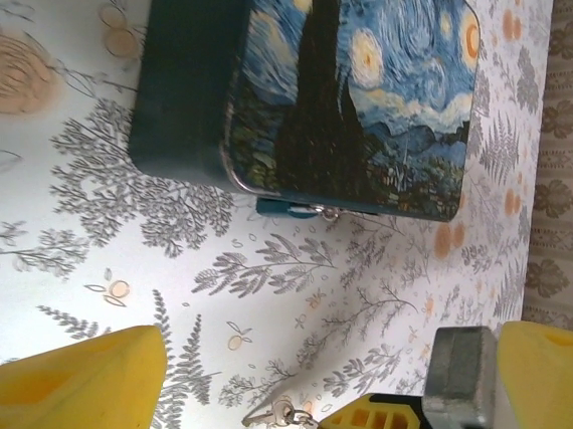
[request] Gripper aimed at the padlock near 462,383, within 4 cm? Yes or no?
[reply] no
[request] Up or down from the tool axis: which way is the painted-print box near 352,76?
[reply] up
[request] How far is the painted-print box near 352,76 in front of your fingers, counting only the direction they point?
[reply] around 89 mm
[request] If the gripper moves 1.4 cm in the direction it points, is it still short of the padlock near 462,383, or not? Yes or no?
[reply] yes
